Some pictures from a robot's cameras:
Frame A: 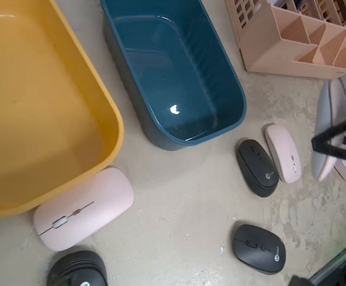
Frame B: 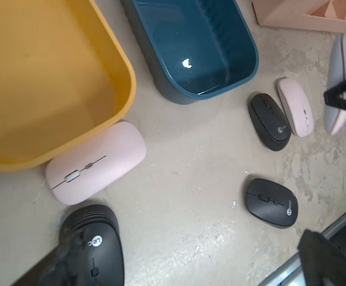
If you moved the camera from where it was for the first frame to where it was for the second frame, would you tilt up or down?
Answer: down
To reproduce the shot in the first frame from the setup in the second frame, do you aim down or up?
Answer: up
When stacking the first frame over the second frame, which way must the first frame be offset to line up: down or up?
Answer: up
